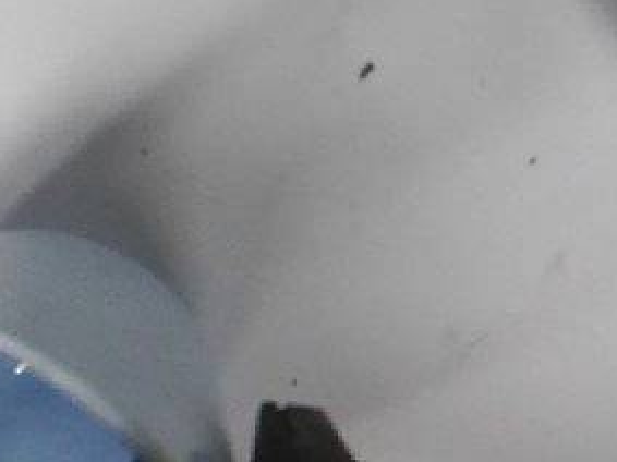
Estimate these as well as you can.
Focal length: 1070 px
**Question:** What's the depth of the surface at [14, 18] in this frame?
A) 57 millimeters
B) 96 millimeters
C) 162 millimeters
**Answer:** C) 162 millimeters

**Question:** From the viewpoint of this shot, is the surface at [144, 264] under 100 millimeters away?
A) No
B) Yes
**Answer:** A) No

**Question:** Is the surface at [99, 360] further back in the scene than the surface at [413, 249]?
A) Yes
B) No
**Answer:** B) No

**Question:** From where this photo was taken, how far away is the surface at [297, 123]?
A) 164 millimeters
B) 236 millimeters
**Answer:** A) 164 millimeters

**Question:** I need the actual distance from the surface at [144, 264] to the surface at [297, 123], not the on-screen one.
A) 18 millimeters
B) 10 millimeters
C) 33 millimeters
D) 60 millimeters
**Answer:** C) 33 millimeters

